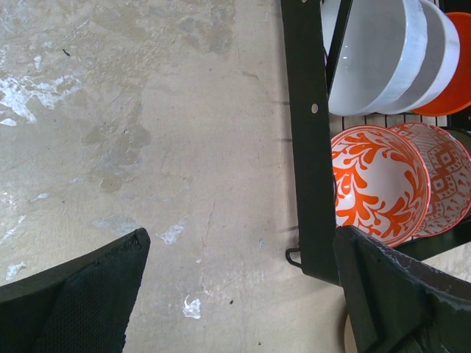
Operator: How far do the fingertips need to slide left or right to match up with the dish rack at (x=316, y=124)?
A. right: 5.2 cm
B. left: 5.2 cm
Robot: A
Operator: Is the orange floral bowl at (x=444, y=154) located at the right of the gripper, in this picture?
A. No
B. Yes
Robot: B
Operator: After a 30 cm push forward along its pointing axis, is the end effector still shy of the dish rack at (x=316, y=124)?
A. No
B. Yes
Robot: A
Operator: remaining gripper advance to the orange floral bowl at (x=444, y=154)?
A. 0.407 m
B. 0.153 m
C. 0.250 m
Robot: B
